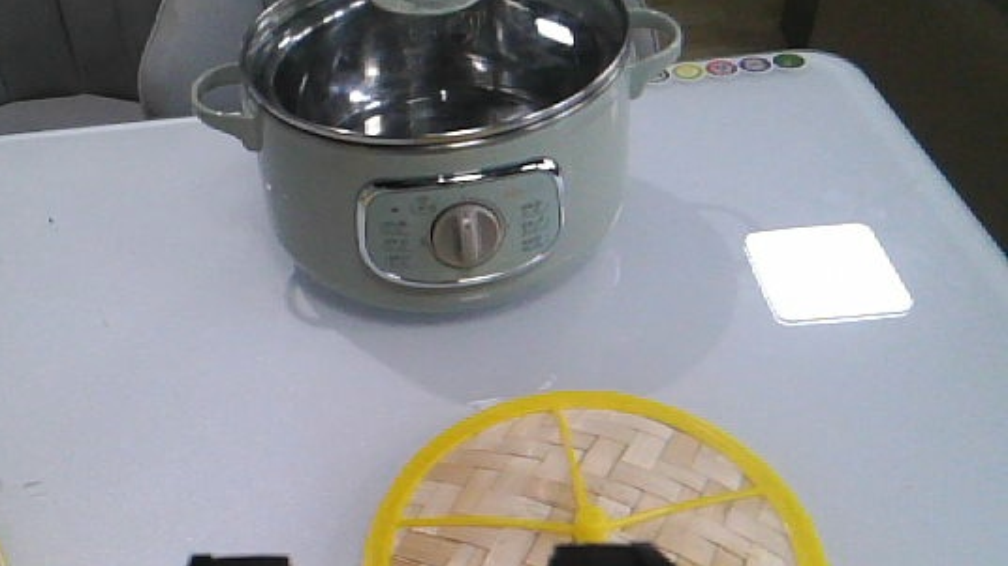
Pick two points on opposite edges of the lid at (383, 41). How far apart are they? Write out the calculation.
Actual size ≈ 23.5 cm
Edges: (245, 41), (625, 41)
Size in the image = 625 - 245 = 380 px
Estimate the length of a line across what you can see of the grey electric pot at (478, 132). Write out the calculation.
Actual size ≈ 25.4 cm
Edges: (244, 50), (622, 193)
Size in the image = sqrt((622 - 244)^2 + (193 - 50)^2) = 404 px
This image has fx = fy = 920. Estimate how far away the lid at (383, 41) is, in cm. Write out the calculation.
Distance from the camera = focal length * actual size / size in the image = 920 * 23.5 / 380 = 56.9 cm
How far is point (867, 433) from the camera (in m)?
0.514
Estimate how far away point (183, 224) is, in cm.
70.7
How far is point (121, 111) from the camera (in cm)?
144.7
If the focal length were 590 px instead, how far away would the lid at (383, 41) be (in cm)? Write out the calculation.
Distance from the camera = focal length * actual size / size in the image = 590 * 23.5 / 380 = 36.5 cm
